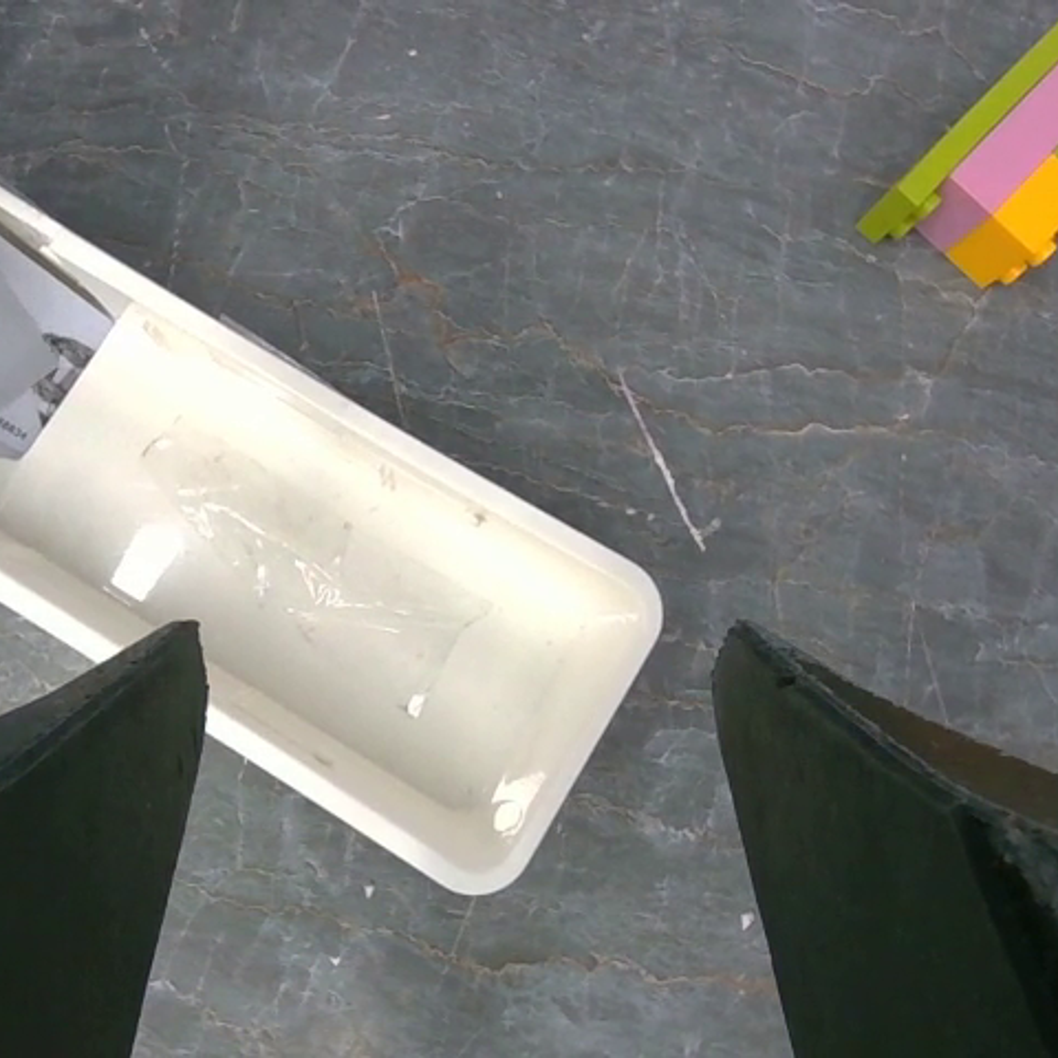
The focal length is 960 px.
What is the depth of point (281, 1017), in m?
0.300
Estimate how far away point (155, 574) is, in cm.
31.4
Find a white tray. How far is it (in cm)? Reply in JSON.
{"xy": [430, 629], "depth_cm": 31.3}
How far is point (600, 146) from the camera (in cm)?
34.3
